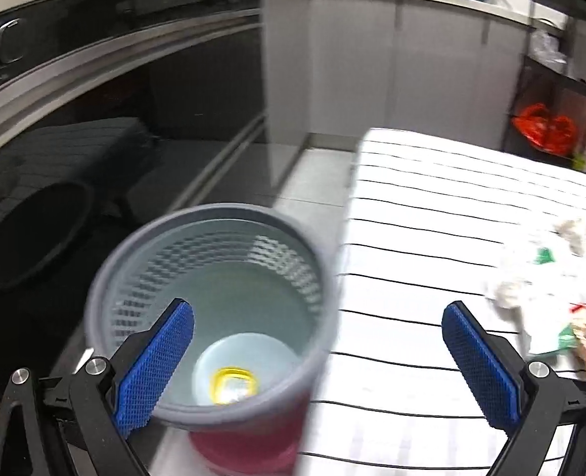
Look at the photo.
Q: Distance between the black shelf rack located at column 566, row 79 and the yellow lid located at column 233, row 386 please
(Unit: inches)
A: 45.2 inches.
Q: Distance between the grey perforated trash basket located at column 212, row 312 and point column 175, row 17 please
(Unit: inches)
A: 18.7 inches.
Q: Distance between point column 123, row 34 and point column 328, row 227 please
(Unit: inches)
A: 33.3 inches.
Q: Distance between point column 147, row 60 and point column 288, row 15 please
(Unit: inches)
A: 26.5 inches.
